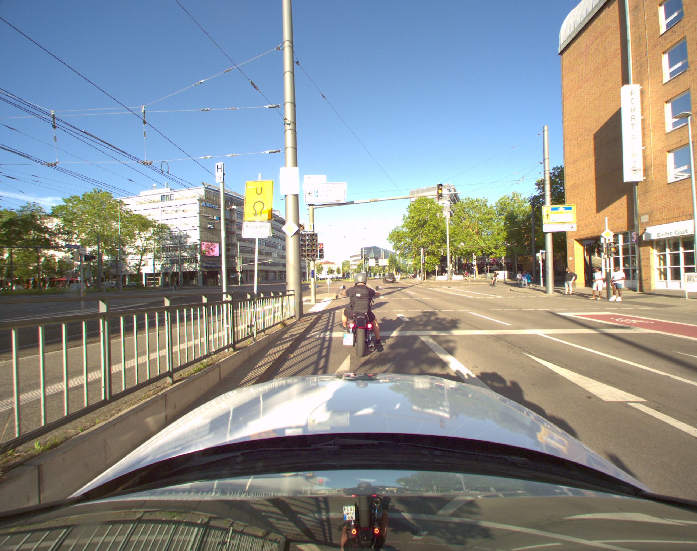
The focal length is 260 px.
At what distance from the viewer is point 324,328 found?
766 cm

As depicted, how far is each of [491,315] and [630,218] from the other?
1524 cm

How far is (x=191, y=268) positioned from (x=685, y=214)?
77691mm

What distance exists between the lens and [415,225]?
59702 mm

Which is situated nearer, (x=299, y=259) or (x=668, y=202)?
(x=299, y=259)

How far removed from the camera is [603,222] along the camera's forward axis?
18352 millimetres

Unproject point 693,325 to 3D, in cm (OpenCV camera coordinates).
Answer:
(959, 142, 736)

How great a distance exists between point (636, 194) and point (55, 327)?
80.8 feet

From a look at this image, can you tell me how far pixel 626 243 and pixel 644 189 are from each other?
3.37 meters

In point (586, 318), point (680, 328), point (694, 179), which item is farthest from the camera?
point (694, 179)

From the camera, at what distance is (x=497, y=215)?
6440 cm

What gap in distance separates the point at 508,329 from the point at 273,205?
22.4ft

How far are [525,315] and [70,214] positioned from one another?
77890mm

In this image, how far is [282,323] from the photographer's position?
7.07m

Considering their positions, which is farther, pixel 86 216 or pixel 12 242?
pixel 86 216

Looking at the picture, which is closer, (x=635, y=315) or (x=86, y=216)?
(x=635, y=315)

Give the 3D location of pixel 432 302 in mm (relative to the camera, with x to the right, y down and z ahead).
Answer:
(4273, 1537, 14070)

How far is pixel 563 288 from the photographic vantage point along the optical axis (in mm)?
20270

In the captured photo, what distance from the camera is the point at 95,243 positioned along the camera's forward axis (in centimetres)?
4878

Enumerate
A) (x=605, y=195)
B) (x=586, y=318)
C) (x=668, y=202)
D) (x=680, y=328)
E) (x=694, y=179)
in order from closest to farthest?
(x=680, y=328), (x=586, y=318), (x=694, y=179), (x=668, y=202), (x=605, y=195)

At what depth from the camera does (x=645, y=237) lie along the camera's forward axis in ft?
50.3

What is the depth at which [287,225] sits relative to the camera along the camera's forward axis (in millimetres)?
8838

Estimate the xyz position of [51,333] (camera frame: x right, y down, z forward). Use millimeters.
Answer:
(-1940, 376, 1674)
